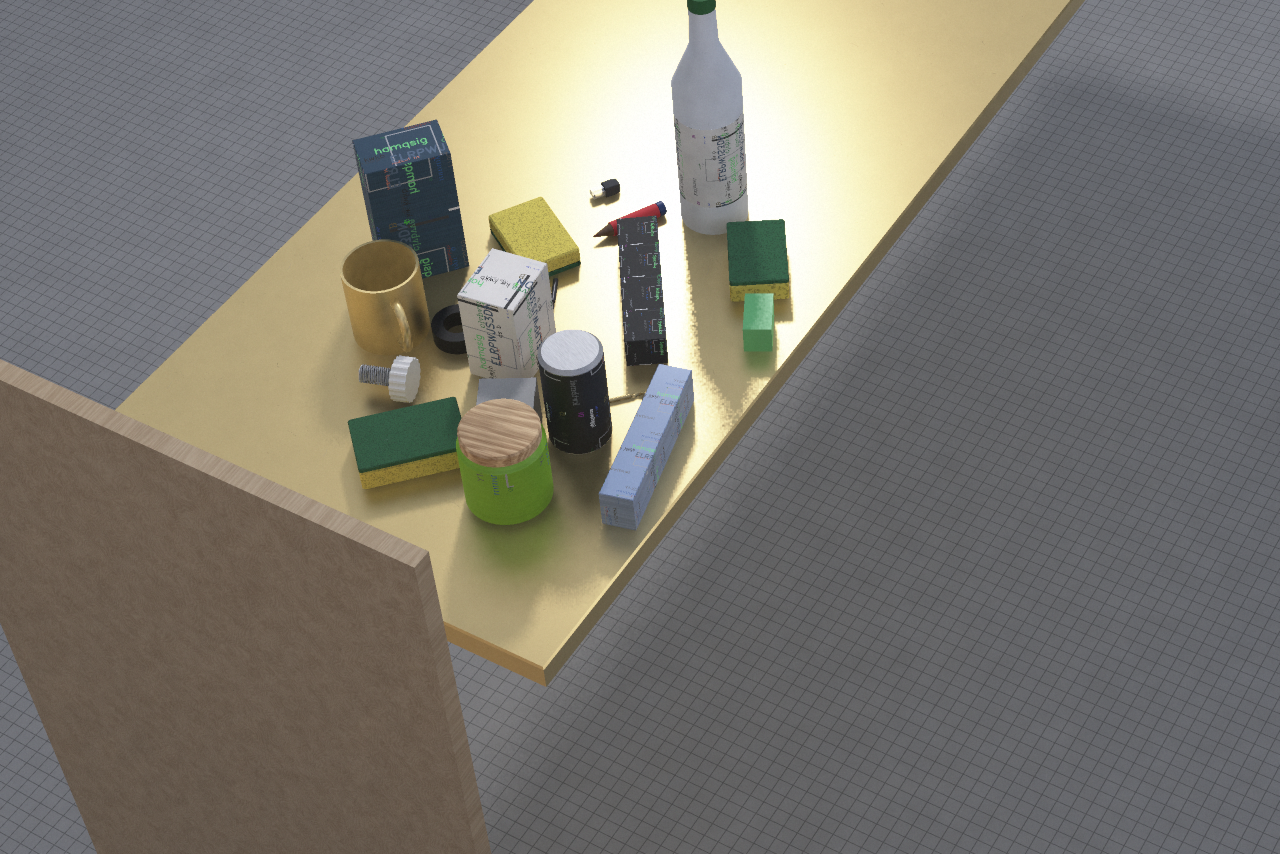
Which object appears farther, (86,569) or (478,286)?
(478,286)

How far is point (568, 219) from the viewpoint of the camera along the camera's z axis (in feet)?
8.836

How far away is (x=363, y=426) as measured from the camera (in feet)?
8.029

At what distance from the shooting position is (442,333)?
2552mm

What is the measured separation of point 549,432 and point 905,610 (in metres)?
1.068

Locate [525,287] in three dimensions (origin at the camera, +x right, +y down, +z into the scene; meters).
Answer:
(-0.117, -0.143, 2.450)

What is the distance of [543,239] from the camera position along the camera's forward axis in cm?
263.5

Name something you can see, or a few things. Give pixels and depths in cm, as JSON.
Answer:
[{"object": "sponge", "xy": [757, 259], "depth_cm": 258.1}, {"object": "box", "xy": [506, 315], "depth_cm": 243.8}]

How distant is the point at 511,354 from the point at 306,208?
166.6cm

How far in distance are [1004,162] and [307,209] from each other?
3.873 ft

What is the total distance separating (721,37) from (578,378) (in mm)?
710

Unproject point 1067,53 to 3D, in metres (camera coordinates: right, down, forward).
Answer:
(0.752, -0.657, 4.202)

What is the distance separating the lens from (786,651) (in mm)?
3332

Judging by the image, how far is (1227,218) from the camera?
3879mm

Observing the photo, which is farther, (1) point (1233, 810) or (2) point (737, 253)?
(1) point (1233, 810)

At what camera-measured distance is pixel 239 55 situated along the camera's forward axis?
4.369 meters

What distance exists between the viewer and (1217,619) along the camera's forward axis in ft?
10.884

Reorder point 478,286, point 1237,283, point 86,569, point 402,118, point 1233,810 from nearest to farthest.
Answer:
1. point 86,569
2. point 478,286
3. point 1233,810
4. point 1237,283
5. point 402,118
